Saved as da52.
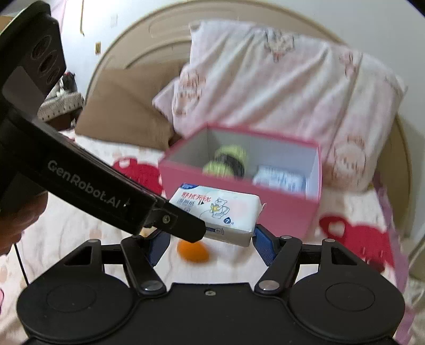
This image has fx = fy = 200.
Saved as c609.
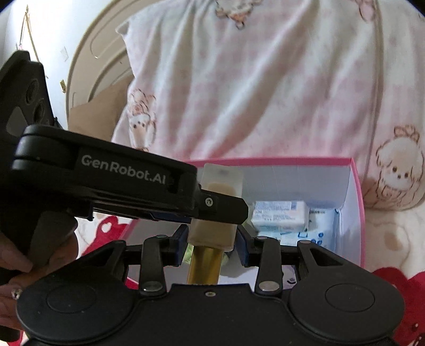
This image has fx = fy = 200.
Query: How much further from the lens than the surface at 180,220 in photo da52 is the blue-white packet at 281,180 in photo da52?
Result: 0.316 m
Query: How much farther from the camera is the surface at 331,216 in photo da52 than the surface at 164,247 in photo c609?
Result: 0.267 m
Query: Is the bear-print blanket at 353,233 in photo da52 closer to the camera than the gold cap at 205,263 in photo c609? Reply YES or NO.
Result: NO
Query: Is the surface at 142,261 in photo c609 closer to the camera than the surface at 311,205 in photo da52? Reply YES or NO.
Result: YES
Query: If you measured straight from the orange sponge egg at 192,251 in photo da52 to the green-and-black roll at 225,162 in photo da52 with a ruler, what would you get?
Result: 0.197 m
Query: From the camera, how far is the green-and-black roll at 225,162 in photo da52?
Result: 0.410 m
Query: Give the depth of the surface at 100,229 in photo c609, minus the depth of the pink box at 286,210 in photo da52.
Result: 0.156 m
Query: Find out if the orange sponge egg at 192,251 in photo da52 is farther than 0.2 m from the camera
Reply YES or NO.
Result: YES
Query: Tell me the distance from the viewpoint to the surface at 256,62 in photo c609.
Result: 0.259 m
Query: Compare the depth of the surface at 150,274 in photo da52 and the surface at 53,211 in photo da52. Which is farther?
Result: the surface at 53,211 in photo da52
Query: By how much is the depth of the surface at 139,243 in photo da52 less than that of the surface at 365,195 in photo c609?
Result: 0.171 m
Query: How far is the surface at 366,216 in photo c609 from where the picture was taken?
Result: 0.246 m
